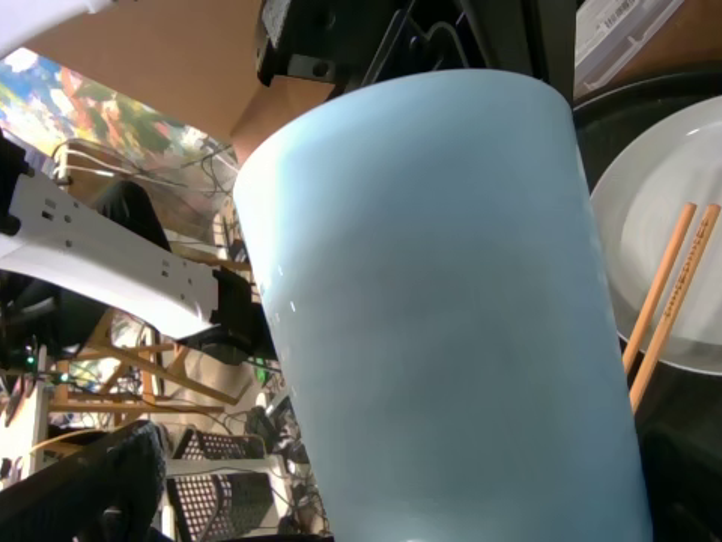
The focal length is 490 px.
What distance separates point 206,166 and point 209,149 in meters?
0.098

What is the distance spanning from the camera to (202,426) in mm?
2063

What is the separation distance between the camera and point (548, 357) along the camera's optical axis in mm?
70

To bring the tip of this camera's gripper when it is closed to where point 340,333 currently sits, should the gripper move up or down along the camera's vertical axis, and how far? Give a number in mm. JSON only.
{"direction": "up", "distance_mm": 25}

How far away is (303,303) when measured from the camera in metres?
0.078

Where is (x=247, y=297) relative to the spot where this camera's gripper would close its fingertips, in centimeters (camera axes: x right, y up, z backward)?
(-12.7, 0.6, -43.9)

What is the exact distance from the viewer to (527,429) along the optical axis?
2.74 inches

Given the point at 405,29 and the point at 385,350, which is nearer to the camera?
the point at 385,350

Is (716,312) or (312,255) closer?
(312,255)

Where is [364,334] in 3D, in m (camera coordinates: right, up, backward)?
(0.001, -0.010, -0.073)

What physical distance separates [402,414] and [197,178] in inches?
107.86

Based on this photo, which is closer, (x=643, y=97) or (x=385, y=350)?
(x=385, y=350)

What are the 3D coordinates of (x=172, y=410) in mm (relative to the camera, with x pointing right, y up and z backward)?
(-796, -589, -2113)

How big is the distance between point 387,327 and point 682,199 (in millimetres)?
348

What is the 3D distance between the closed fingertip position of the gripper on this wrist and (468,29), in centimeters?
9.8

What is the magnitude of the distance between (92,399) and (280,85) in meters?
1.799

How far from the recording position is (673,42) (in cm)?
37.1

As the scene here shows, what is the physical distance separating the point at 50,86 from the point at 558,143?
258.1 cm

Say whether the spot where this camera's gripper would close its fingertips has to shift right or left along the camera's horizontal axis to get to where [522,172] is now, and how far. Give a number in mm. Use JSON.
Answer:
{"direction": "right", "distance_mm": 18}

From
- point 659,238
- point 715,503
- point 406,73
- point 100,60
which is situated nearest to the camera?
point 715,503

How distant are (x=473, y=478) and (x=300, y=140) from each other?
56 mm

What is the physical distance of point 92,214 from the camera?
1.272ft

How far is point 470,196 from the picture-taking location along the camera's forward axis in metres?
0.069

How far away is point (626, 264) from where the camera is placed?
34.8cm

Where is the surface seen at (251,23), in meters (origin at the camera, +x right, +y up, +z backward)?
(-0.187, 0.427, -0.849)

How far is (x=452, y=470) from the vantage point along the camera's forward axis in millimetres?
71

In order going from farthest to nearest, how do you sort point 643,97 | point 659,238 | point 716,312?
point 643,97 > point 659,238 > point 716,312
